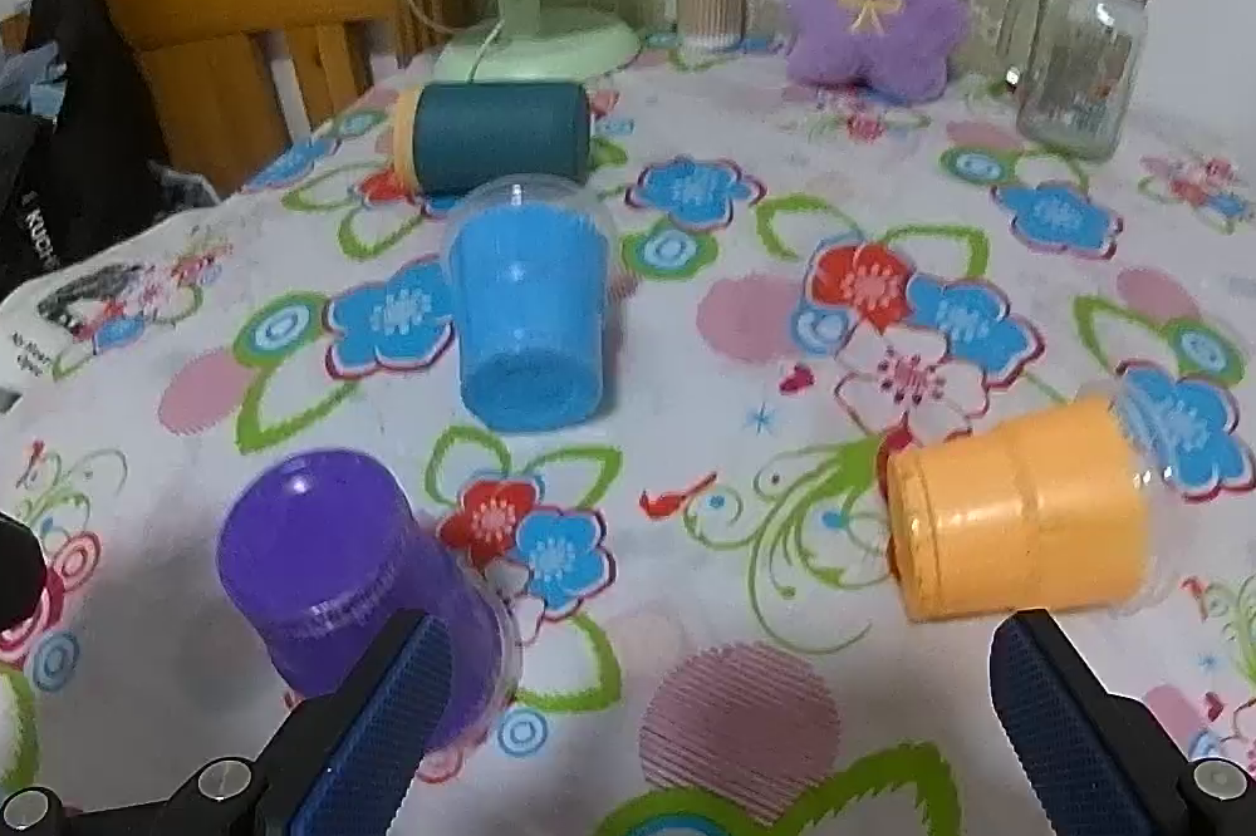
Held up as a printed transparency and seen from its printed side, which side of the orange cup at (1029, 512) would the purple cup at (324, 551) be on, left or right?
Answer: Left.
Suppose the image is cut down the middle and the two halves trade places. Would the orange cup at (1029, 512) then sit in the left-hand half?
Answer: Yes.
